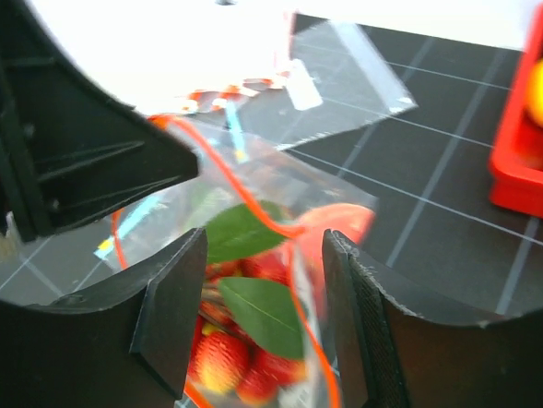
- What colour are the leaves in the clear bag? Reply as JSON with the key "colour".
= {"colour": "green"}
- How far away does point x=17, y=141 sit from the point where this was shot in centimeters? Number only.
= 11.6
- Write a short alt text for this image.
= Black gripper jaws at a clear drawstring bag of red fruit and green leaves.
- Determine whether point x=124, y=306 is positioned farther from the camera than point x=354, y=127.
= No.
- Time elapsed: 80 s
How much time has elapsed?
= 80 seconds
- How far is point x=252, y=3 beyond the bag located at x=250, y=295 as seen from the camera in centimeters? Number only.
= 50.1
- Report the point-to-point distance between point x=161, y=365 and the bag located at x=250, y=295. Use centimeters. Number only.
= 13.0
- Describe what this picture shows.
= A gripper's dark jaws are at a clear bag with an orange drawstring, holding red strawberry-like items and green leaves, on a dark surface marked with a light grid.
